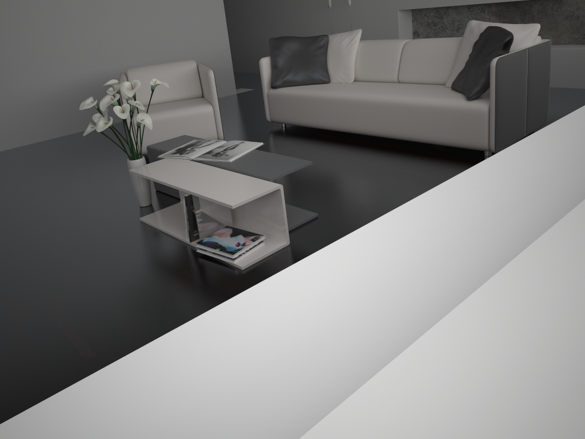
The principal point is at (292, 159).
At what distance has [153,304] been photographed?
207 cm

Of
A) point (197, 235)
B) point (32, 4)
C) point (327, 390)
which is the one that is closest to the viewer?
point (327, 390)

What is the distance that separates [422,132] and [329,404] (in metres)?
3.35

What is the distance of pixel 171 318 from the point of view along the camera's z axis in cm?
196

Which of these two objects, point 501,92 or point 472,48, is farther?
point 472,48

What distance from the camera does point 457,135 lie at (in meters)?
3.35

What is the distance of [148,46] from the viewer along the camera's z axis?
19.6 ft

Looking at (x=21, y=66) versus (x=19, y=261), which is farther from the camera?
(x=21, y=66)

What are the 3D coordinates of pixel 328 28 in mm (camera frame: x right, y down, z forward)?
(512, -1866, 7210)

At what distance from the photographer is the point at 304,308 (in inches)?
16.9

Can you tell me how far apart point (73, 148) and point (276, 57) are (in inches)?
85.2

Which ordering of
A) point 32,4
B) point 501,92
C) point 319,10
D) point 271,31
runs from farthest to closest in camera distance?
1. point 271,31
2. point 319,10
3. point 32,4
4. point 501,92

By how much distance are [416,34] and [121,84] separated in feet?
15.1

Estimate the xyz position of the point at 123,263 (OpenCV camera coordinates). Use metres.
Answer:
(-0.83, 0.51, 2.45)

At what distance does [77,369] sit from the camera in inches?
68.1

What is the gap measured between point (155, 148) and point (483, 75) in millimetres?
2155

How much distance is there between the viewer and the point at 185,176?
103 inches

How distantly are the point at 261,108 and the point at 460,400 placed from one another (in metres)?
5.53

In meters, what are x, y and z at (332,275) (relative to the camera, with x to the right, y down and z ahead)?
(0.04, 0.11, 0.48)

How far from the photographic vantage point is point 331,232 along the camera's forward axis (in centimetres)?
252

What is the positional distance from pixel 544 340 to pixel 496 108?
3.08 meters

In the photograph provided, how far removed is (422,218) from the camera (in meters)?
0.57
